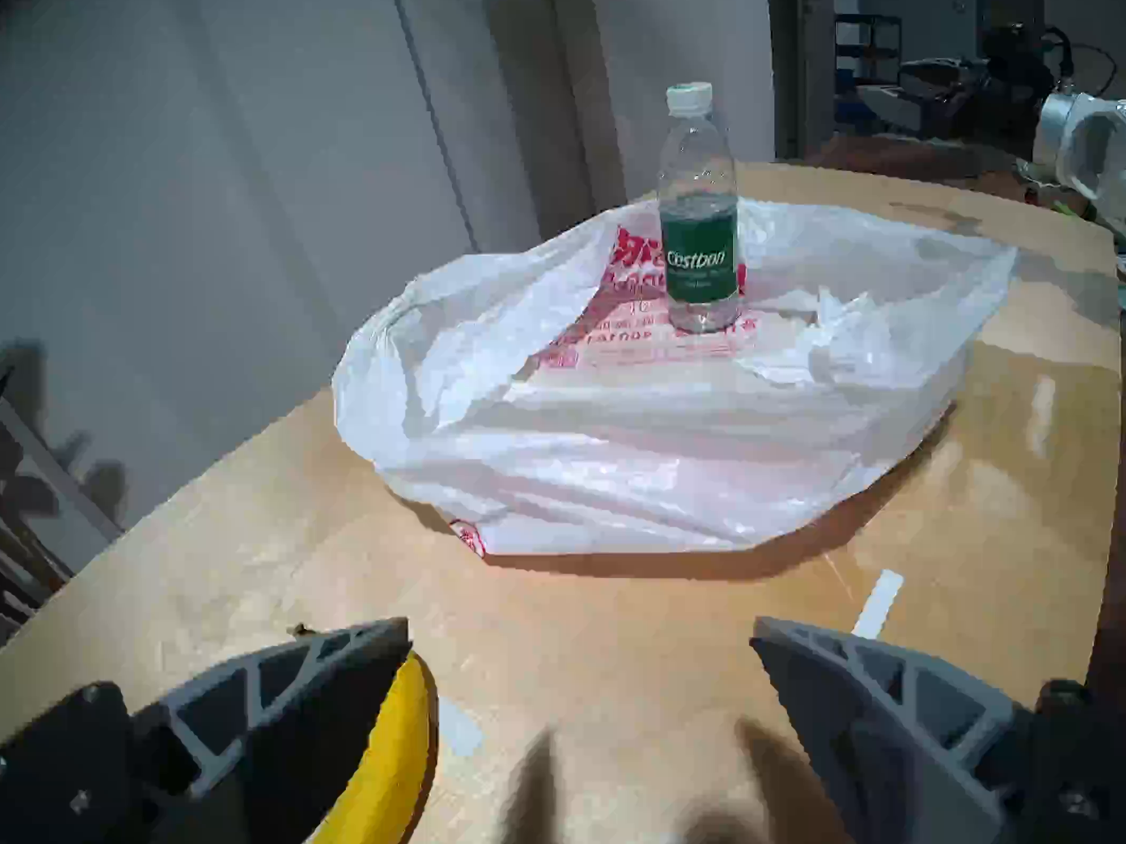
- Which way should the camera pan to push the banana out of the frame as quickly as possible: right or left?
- right
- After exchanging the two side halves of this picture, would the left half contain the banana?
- no
